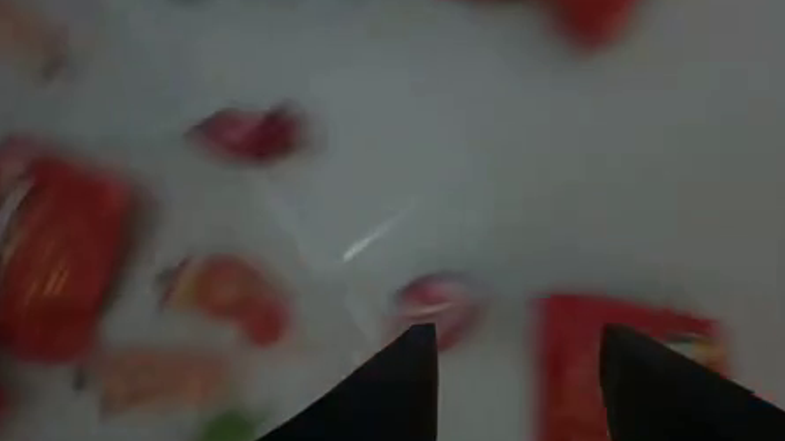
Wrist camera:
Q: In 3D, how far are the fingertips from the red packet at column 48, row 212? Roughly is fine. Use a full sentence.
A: The red packet at column 48, row 212 sits 21cm from the gripper's fingertips.
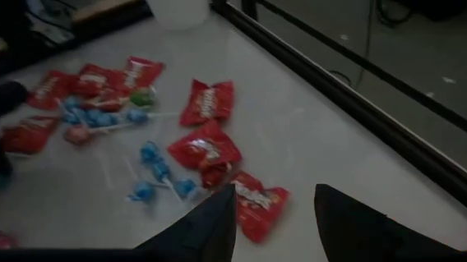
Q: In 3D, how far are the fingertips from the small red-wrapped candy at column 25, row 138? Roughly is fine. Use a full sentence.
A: The small red-wrapped candy at column 25, row 138 sits 44cm from the gripper's fingertips.
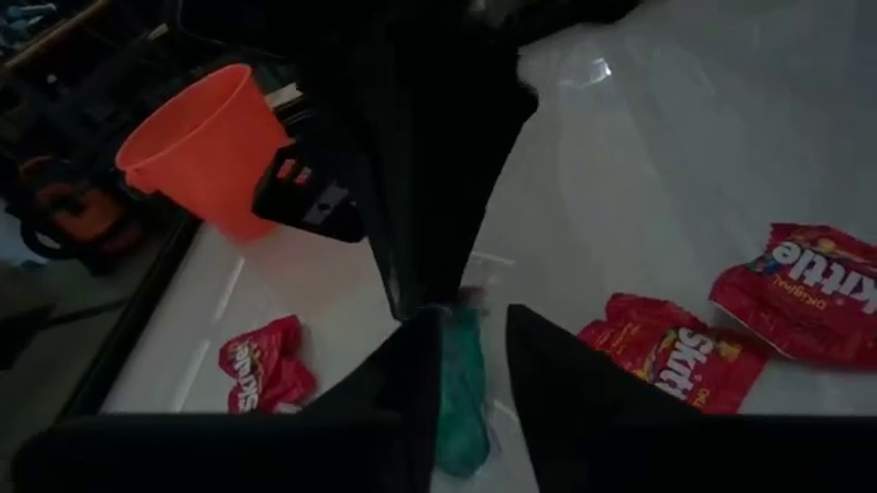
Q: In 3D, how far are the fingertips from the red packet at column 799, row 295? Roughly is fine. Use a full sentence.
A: The red packet at column 799, row 295 sits 15cm from the gripper's fingertips.
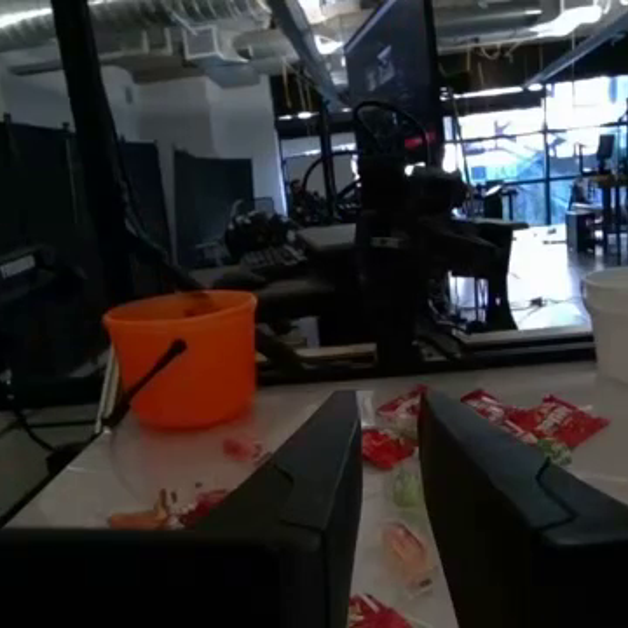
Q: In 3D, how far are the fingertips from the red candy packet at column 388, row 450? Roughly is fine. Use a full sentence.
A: The red candy packet at column 388, row 450 sits 44cm from the gripper's fingertips.
